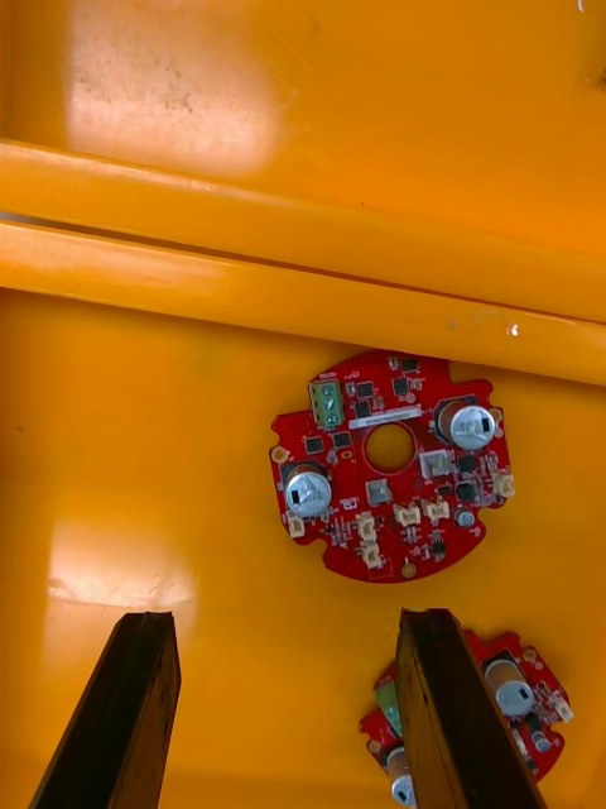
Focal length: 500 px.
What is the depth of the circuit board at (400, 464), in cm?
19.5
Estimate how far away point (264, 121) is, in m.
0.165
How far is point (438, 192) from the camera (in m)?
0.173
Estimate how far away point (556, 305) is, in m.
0.122
